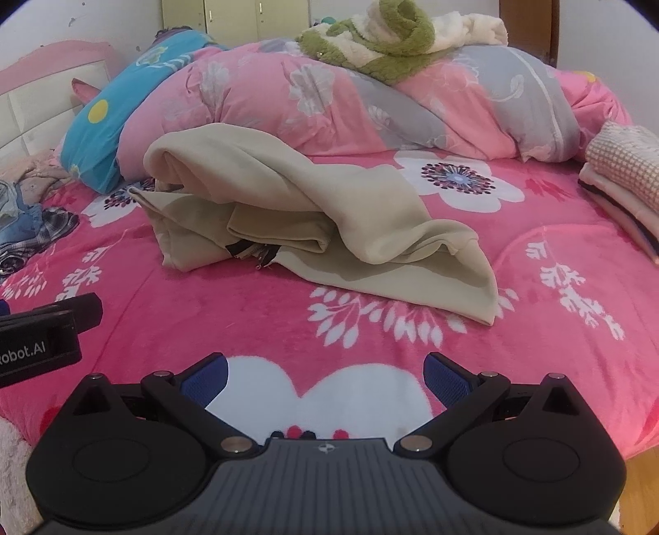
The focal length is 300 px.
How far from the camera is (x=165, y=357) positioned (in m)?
0.231

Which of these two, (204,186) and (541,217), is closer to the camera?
(204,186)

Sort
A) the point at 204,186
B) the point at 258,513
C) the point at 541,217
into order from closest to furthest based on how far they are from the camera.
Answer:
the point at 258,513 < the point at 204,186 < the point at 541,217

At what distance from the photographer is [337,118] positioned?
1.668 feet

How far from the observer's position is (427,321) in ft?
0.825

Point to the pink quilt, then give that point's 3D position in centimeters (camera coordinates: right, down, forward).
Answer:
(330,103), at (0.6, -32.4, 49.3)

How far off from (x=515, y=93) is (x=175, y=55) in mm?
930

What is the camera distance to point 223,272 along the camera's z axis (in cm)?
31.0

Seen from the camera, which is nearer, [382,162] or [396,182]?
[396,182]

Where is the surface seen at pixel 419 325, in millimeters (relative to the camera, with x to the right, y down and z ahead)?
(77, 36, 249)

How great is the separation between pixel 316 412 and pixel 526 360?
17.4 centimetres

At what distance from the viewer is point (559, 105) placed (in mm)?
439

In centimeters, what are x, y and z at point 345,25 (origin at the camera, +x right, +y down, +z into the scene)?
(3.9, -54.2, 48.3)

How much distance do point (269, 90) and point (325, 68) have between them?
0.114 m

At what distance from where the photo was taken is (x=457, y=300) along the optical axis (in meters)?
0.257

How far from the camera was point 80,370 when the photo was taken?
0.700ft

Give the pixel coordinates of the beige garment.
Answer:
(313,214)

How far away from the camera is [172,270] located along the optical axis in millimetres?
314

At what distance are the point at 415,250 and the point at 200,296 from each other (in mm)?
214
